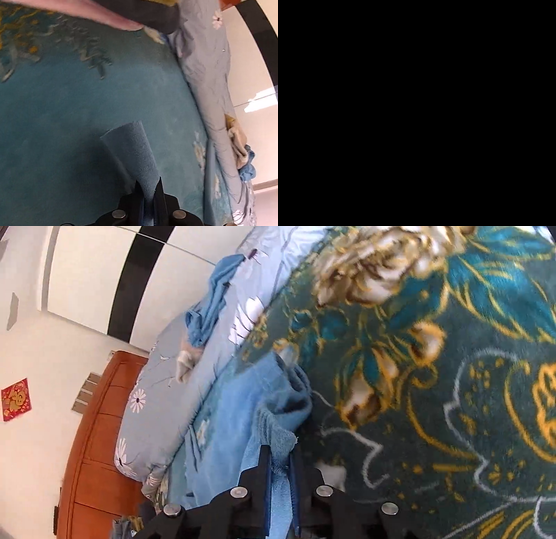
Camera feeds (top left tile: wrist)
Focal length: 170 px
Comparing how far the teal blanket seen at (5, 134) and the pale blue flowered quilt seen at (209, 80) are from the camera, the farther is the pale blue flowered quilt.
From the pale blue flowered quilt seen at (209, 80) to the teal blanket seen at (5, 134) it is 1.8 ft.
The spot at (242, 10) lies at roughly 4.5 ft from the camera.
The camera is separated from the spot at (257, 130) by 5.1 ft.
